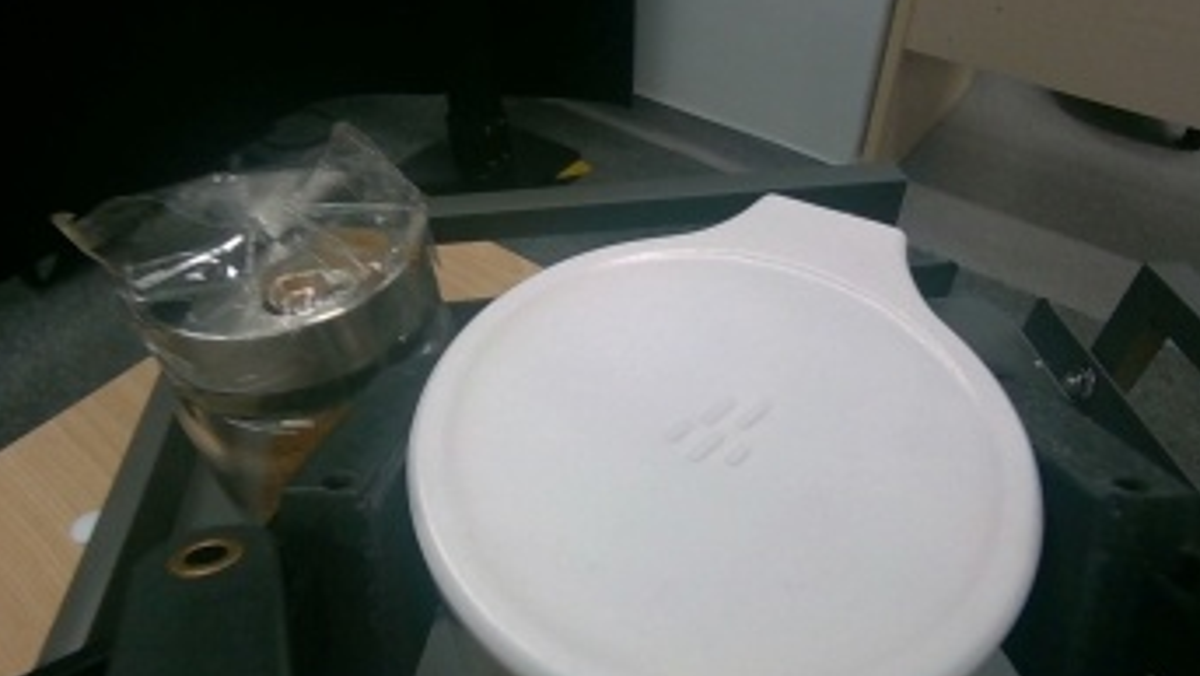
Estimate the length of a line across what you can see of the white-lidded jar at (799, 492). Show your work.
True span ≈ 6.0 cm
Edges: (447, 600), (1019, 425)
Apparent span = √((1019 − 447)² + (600 − 425)²) = 598 px
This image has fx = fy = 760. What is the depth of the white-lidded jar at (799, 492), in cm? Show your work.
Depth = focal length × true span / apparent span = 760 × 6.0 / 598 = 7.6 cm
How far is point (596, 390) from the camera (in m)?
0.083
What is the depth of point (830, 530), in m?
0.072
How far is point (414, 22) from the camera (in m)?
1.580
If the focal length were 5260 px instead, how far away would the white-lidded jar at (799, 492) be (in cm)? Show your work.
Depth = focal length × true span / apparent span = 5260 × 6.0 / 598 = 52.8 cm
